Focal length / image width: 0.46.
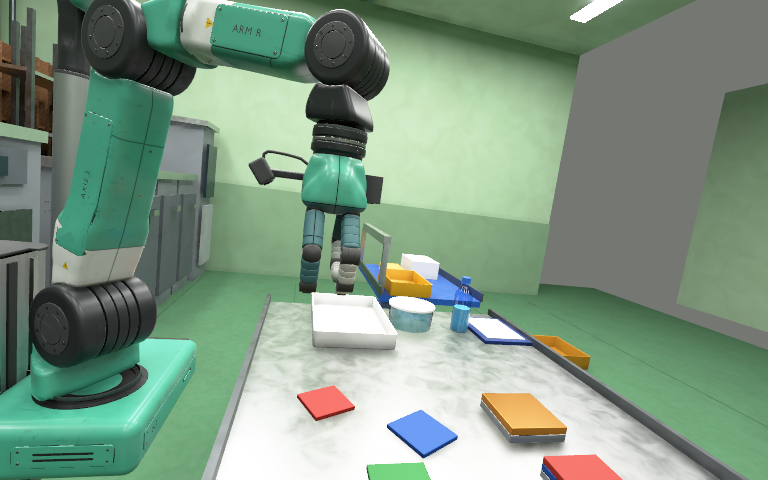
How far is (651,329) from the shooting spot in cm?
509.2

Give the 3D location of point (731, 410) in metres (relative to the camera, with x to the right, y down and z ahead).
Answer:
(2.838, 1.393, 2.960)

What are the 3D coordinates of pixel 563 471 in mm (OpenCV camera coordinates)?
(327, 422, 661)

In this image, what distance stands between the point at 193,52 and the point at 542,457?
0.934m

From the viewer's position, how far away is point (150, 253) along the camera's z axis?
313.0 centimetres

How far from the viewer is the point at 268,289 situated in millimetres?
4602

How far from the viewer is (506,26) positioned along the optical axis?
17.306 feet

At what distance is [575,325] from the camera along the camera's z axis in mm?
4798

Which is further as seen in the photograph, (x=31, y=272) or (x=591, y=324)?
(x=591, y=324)

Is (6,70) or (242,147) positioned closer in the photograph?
(6,70)

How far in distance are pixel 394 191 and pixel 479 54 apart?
2.464 meters

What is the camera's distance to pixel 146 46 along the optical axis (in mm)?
435

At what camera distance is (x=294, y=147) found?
5183 millimetres

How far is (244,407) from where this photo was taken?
2.597ft

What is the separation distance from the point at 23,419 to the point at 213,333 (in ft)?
9.523

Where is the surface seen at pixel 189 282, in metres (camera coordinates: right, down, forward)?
(-2.395, 0.523, 4.462)

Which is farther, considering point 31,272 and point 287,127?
point 287,127

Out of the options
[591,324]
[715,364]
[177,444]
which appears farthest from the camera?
[591,324]

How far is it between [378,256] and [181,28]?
5.245m

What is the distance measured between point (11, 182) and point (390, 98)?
14.667ft

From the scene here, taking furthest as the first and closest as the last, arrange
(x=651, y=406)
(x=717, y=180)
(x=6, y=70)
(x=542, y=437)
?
(x=717, y=180)
(x=6, y=70)
(x=651, y=406)
(x=542, y=437)

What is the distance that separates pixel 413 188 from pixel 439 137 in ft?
2.889

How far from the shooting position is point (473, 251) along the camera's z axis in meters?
5.957
